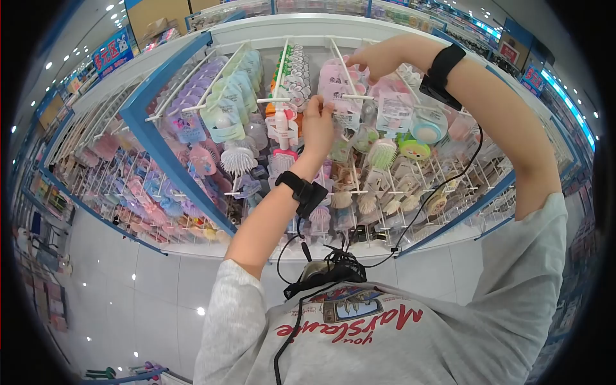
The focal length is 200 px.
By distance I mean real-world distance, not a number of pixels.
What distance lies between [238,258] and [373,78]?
0.362 meters

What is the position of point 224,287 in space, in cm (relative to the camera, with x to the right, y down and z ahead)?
(-11.6, 14.0, 22.8)

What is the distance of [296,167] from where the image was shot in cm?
31.7

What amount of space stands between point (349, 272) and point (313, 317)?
32.0cm

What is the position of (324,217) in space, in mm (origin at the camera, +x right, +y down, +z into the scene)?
(58, 110, 686)

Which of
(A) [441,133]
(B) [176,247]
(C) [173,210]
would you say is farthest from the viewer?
(B) [176,247]

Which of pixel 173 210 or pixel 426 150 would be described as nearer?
pixel 426 150

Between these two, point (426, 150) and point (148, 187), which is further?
point (148, 187)

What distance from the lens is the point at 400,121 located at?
364mm

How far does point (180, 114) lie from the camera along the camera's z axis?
311mm

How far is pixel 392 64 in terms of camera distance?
21.6 centimetres

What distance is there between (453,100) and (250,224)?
0.345 m

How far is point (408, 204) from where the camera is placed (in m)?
0.698

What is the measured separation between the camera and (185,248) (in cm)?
129.9

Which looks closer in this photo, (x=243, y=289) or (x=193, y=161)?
(x=243, y=289)

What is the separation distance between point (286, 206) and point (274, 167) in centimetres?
15.4

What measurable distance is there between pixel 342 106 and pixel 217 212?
46.8 centimetres

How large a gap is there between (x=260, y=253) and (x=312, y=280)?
0.898ft

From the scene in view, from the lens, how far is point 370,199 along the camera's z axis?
2.174ft

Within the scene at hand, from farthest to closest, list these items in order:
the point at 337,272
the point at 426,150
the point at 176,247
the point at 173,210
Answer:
the point at 176,247 → the point at 173,210 → the point at 337,272 → the point at 426,150

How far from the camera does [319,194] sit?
0.362m

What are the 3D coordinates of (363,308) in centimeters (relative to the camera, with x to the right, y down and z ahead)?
(7.9, 17.4, 23.3)

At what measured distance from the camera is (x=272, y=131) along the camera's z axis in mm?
373
